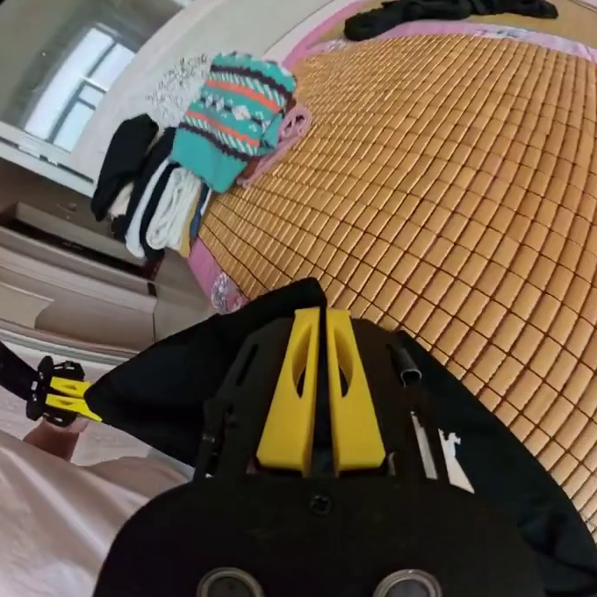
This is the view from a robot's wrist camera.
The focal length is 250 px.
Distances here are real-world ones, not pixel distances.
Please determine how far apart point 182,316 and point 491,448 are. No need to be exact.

Best guess: 1.94 m.

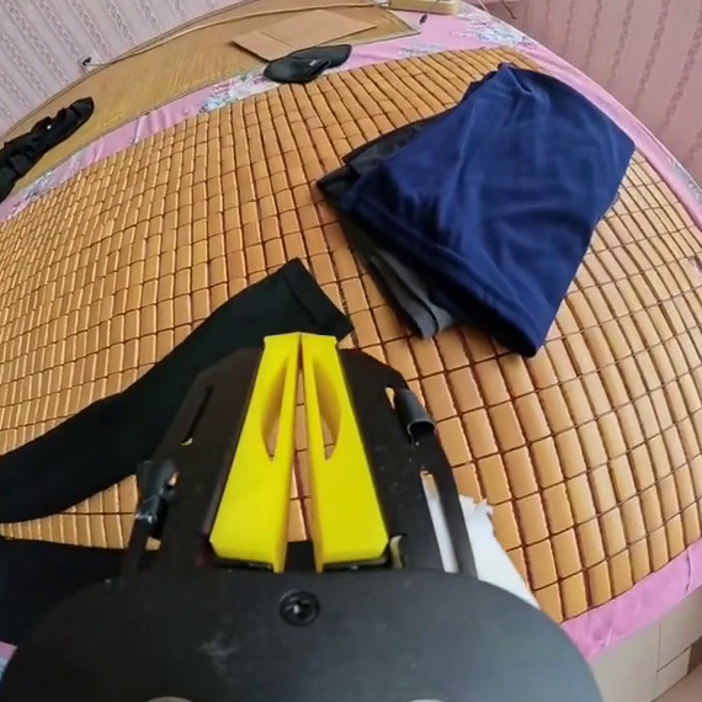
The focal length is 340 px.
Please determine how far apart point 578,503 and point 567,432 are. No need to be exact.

Best guess: 0.05 m.

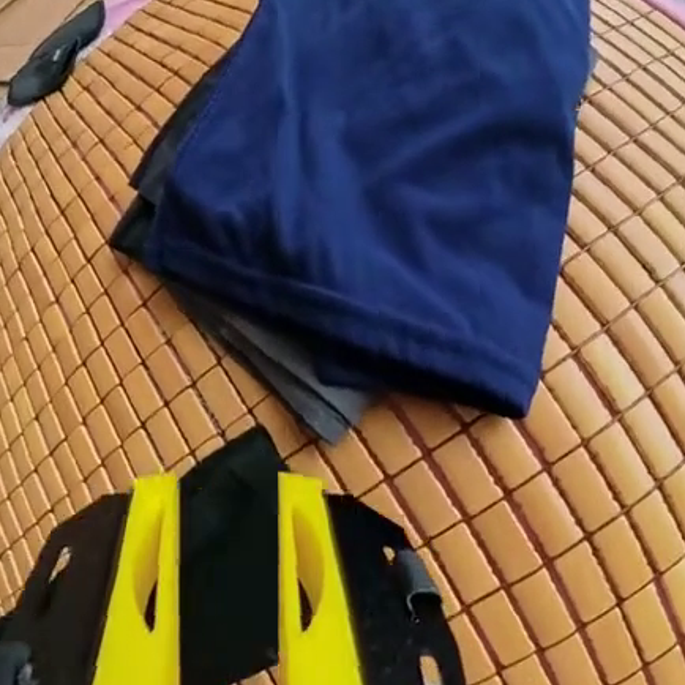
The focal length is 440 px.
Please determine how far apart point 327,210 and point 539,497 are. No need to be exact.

Best guess: 0.15 m.

